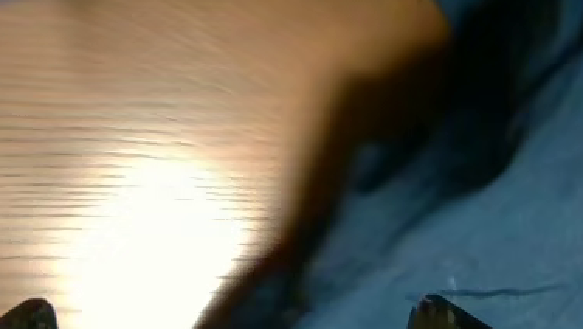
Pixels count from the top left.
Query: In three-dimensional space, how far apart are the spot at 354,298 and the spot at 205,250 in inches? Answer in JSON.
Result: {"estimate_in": 2.7}
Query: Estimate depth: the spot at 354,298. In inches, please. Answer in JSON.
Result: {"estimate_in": 8.7}
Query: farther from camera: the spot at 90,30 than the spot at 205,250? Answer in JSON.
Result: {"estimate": false}
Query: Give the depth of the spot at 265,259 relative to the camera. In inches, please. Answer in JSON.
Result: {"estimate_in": 8.1}
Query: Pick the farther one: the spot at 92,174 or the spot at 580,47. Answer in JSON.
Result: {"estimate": "spot at 580,47"}
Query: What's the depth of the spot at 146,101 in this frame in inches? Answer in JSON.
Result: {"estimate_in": 6.6}
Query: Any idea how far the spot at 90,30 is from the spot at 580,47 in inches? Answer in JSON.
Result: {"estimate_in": 7.2}
